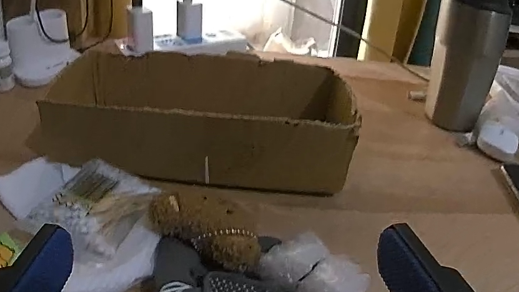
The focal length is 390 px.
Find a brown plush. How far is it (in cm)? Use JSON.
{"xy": [190, 215], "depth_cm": 23.0}
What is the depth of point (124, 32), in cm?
70.8
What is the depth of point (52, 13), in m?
0.502
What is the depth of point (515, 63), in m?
1.204
